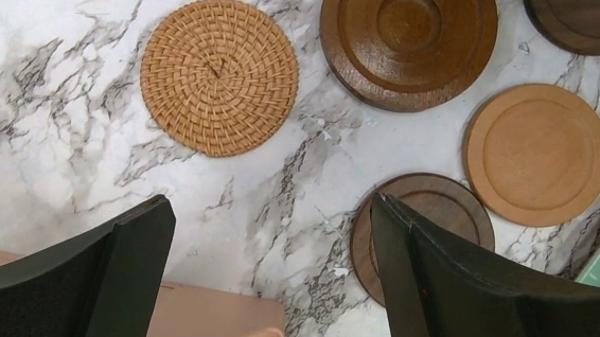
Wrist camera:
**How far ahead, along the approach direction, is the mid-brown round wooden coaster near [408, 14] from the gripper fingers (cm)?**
15.0 cm

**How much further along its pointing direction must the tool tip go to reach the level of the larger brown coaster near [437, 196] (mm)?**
62 mm

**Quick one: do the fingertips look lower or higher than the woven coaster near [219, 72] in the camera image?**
lower

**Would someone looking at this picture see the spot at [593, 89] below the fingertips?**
no

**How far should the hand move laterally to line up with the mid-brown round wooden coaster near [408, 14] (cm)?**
right: 8.2 cm

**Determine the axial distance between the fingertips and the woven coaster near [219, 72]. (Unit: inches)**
4.8 in

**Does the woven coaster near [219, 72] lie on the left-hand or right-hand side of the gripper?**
left

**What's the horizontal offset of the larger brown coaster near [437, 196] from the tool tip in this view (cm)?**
right: 9.8 cm

